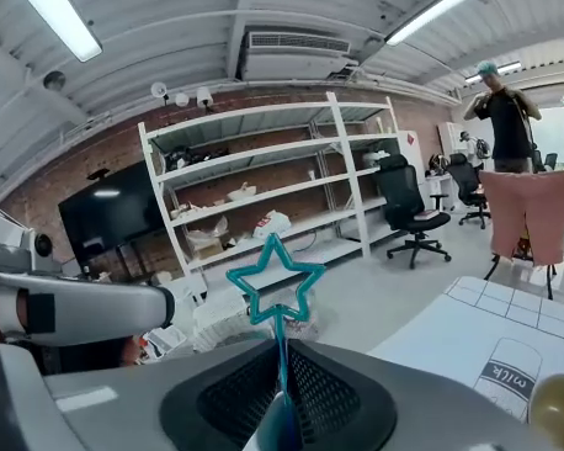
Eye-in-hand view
- From where this photo was taken, how far away is the star stick at (x=276, y=277)? In centimeters, please. Round it. Just the number.
= 183
- Range to pixel (x=410, y=224)? In centimeters, please. Round it. Just the number.
= 152
- What's the depth of pixel (x=273, y=83) in this frame? In centimeters, please. Round it. Just the number.
= 221
- does pixel (x=330, y=86) sit further than 100 centimetres away from the lens
Reply YES or NO.
= YES
